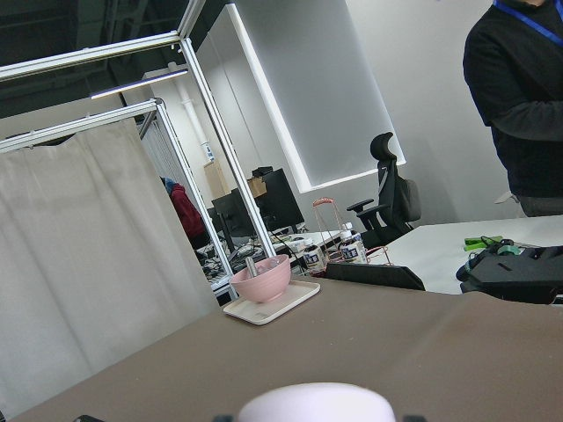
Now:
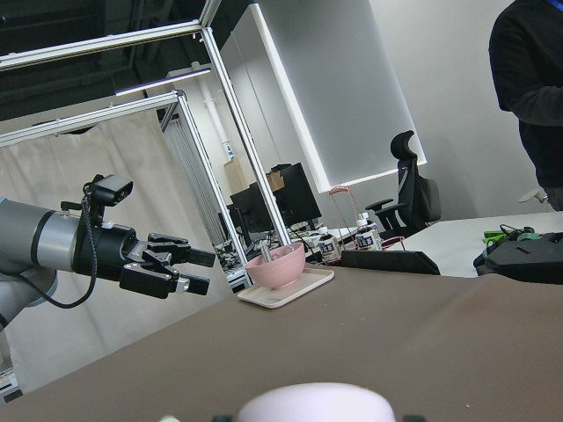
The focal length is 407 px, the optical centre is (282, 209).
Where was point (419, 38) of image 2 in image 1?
[396, 40]
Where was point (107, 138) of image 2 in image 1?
[85, 149]
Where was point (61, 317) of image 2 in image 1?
[41, 334]
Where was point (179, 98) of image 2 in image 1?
[158, 106]
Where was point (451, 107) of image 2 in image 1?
[429, 109]
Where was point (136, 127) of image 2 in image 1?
[114, 136]
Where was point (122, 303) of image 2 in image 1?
[104, 317]
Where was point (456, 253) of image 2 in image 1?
[438, 261]
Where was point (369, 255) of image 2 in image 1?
[355, 268]
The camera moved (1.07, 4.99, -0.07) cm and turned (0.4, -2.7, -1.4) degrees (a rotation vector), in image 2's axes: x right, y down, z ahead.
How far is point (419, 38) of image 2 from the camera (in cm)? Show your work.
Match in image 1: (396, 40)
Lens distortion: small
Corrected for the turn = (396, 40) rotated by (-0.4, 2.7, 1.4) degrees = (421, 44)
Disparity in y = 44 - 38 = 6 px, too small to triangulate
Estimated depth ~ 298.9 cm
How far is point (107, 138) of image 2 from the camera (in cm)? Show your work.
Match in image 1: (85, 149)
Lens distortion: small
Corrected for the turn = (85, 149) rotated by (-0.4, 2.7, 1.4) degrees = (110, 149)
Disparity in y = 149 - 138 = 11 px
Pixels from centre = 149 - 209 = -60 px
Depth = (focal length * move down - pixels from centre * move ahead) / disparity = (407 * 4.99 - (-60) * (-0.07)) / 11 = (2030.93 - 4.2) / 11 = 2026.73 / 11 = 184.2 cm
